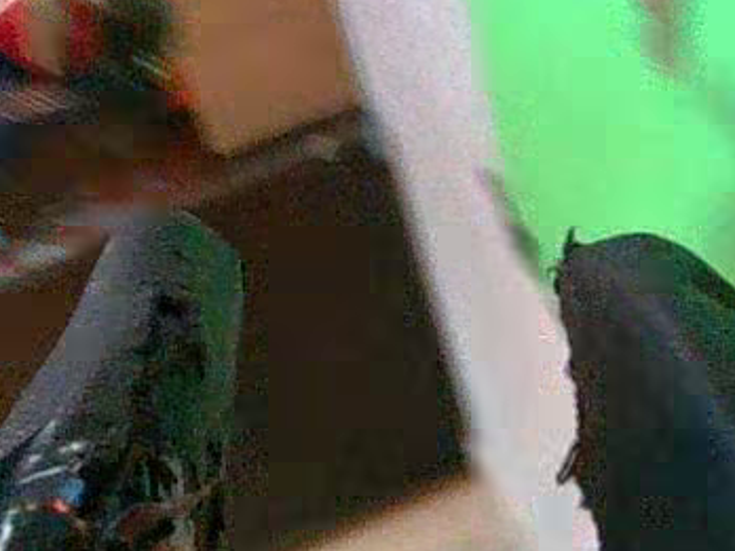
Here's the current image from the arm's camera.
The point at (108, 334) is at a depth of 6.9 cm.
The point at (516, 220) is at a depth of 51.6 cm.
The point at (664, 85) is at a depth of 28.2 cm.
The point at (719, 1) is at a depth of 23.7 cm.
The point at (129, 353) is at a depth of 6.8 cm.
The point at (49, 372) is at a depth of 6.8 cm.
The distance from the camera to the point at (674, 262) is 9.0 cm.
